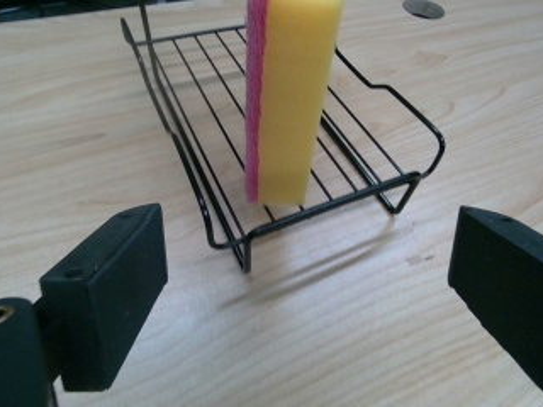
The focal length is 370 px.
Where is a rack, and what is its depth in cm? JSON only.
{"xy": [192, 73], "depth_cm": 31.5}
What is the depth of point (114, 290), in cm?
7.2
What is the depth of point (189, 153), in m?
0.258
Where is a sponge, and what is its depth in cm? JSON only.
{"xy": [292, 26], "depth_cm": 12.0}
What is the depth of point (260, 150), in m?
0.163
